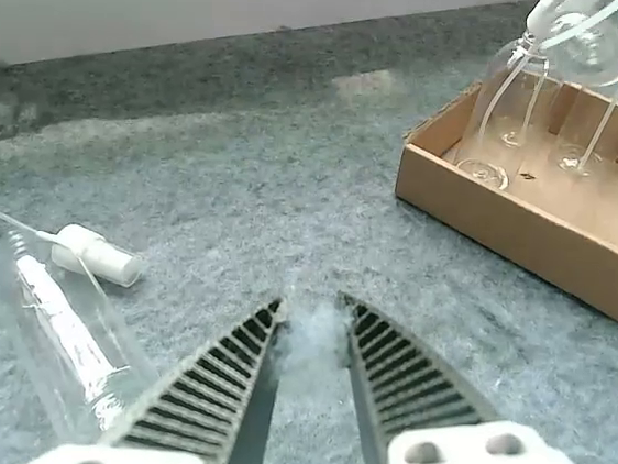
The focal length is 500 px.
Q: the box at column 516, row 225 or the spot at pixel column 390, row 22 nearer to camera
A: box at column 516, row 225
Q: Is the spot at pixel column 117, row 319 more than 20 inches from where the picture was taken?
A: no
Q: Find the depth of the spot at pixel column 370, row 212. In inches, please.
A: 12.2
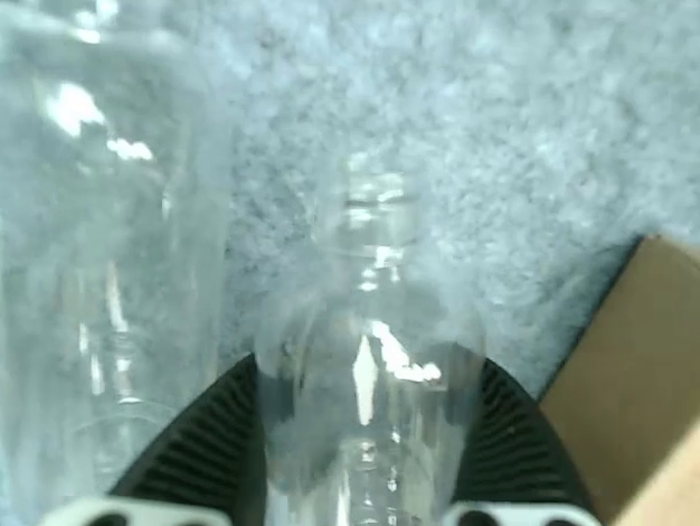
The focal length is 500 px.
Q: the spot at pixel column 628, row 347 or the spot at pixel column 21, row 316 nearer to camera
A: spot at pixel column 628, row 347
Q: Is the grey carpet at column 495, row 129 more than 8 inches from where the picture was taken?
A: no
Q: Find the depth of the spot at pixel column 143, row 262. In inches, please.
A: 4.5
